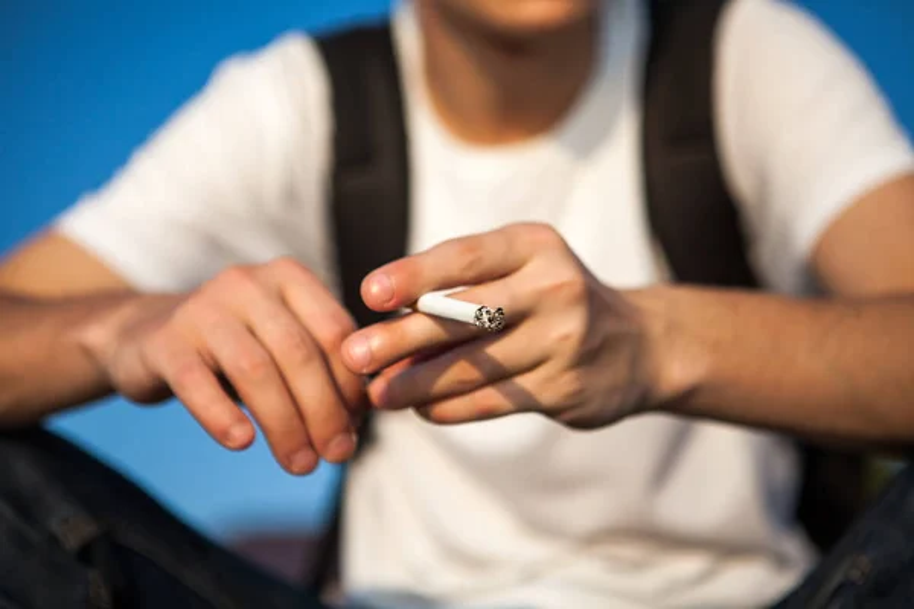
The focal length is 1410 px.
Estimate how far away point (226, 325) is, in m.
0.75
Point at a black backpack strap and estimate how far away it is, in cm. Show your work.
Position in the image: (361, 197)
Opposite edges: (329, 585), (375, 28)
Span in pixels = sqrt((375 - 329)**2 + (585 - 28)**2) = 559 px
Real span ~ 41.7 cm
Depth = focal length * real span / span in pixels = 1410 * 41.7 / 559 = 105.2 cm
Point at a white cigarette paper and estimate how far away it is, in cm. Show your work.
Position in the image: (462, 311)
Opposite edges: (416, 302), (503, 322)
Span in pixels = sqrt((503 - 416)**2 + (322 - 302)**2) = 89 px
Real span ~ 4.2 cm
Depth = focal length * real span / span in pixels = 1410 * 4.2 / 89 = 66.5 cm
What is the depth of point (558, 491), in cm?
101.0
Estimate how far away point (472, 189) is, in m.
1.07
